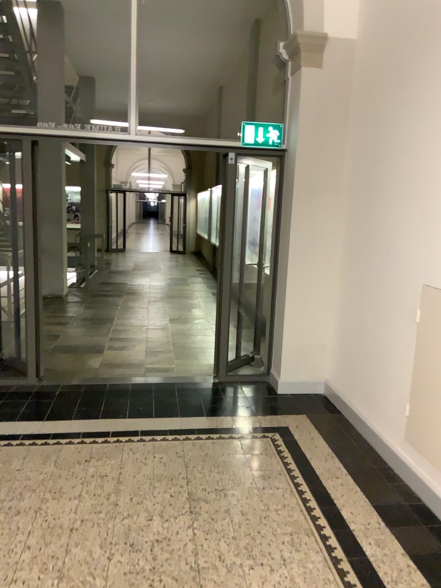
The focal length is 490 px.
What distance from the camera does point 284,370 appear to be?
4320mm

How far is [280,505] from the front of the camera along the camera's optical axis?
268 cm

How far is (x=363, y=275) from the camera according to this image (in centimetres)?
374

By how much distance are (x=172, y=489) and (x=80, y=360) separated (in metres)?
2.43

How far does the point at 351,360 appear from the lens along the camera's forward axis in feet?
12.9

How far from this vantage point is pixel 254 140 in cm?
427

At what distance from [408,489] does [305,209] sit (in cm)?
226

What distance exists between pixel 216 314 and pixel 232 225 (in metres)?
0.85

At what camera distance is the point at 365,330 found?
12.0 feet

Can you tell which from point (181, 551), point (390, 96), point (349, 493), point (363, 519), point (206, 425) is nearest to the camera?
point (181, 551)

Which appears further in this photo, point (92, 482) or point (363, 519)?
point (92, 482)

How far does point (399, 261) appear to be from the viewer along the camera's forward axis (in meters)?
3.13

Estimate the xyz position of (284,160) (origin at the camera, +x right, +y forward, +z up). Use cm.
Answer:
(55, 408, 106)

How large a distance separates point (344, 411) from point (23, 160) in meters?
3.58

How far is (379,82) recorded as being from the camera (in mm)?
3463

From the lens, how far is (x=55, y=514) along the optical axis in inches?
99.3

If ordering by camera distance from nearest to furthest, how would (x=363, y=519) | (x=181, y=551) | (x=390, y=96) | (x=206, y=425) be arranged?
(x=181, y=551), (x=363, y=519), (x=390, y=96), (x=206, y=425)

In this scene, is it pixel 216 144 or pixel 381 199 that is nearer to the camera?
pixel 381 199

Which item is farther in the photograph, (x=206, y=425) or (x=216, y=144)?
(x=216, y=144)

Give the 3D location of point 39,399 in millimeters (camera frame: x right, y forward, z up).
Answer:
(-1478, 3982, -918)

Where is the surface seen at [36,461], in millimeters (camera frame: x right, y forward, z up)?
(-1139, 3029, -1084)

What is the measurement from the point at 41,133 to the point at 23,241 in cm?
105

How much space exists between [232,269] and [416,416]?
2055 millimetres
